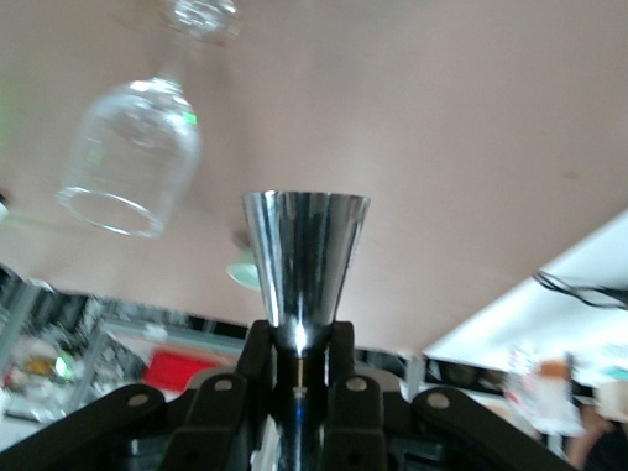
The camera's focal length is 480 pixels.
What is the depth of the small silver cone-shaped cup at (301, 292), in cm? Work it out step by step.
Physical size: about 4.8 cm
Opposite edges: (299, 356), (306, 193)
Size in the image = sqrt((306 - 299)^2 + (356 - 193)^2) = 163 px
Depth = focal length * physical size / size in the image = 480 * 4.8 / 163 = 14.1 cm
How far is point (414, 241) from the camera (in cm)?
74.0
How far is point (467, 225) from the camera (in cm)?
66.2
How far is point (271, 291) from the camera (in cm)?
14.4
